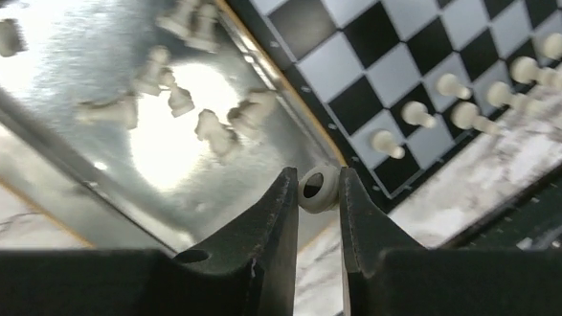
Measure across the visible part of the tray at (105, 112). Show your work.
Real size ~ 14.6 cm
Edges: (8, 185), (235, 16)
Size in the image = sqrt((235 - 8)**2 + (185 - 16)**2) = 283 px
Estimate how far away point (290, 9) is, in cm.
22.4
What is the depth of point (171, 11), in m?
0.21
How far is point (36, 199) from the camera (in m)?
0.22
